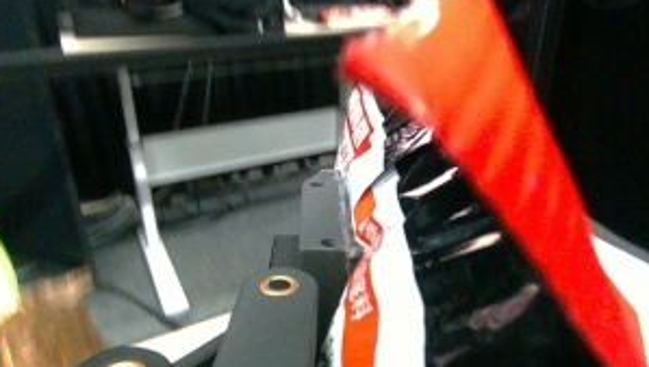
> From this vantage point, how far off is point x=265, y=111?
1.76 m
> From this vantage point, how far off is point x=639, y=5?
1.11 m
> From this vantage point, how far off is point x=333, y=29?
1.07 m
> From this vantage point, how far off is point x=172, y=122?
1.66 m
> From this vantage point, how far off is point x=313, y=127?
1.74 m
> From this vantage point, how far off is point x=242, y=226?
1.74 m
> How far off is point x=265, y=111 from point x=639, y=5?
1.18 m
